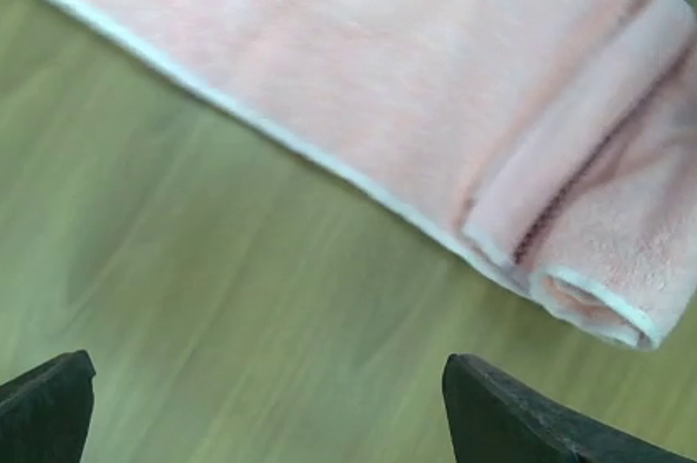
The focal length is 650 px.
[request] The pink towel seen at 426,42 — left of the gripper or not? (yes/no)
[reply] No.
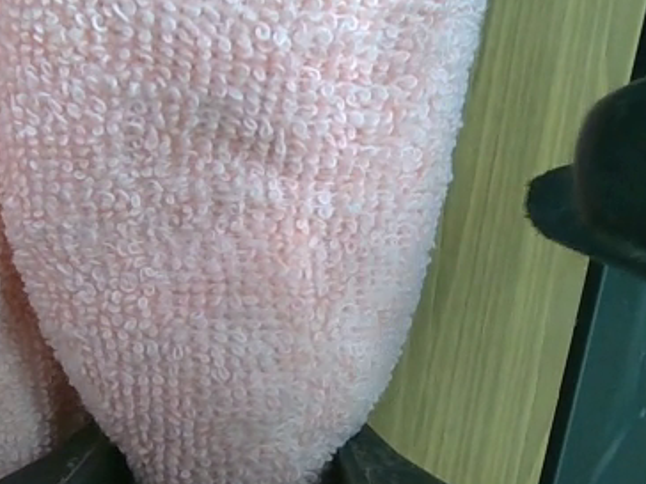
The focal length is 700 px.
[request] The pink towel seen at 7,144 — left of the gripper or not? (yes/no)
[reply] Yes.
